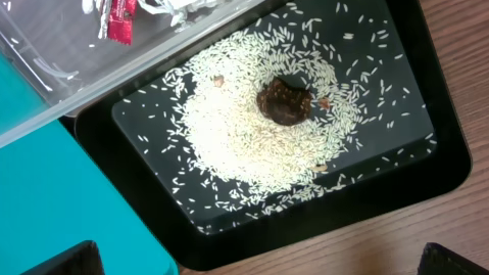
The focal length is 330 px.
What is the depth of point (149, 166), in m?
0.323
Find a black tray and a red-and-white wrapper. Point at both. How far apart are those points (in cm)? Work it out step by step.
Black tray: pixel (417, 181), depth ~ 27.7 cm
Red-and-white wrapper: pixel (124, 12), depth ~ 22.1 cm
Gap in the image plane ~ 25.4 cm
Depth gap = 27.7 - 22.1 = 5.6 cm
Straight-line distance = sqrt(gap in the image plane**2 + depth gap**2) = sqrt(25.4**2 + 5.6**2) = 26.0 cm
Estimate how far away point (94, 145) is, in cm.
28.9
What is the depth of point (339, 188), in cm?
30.8
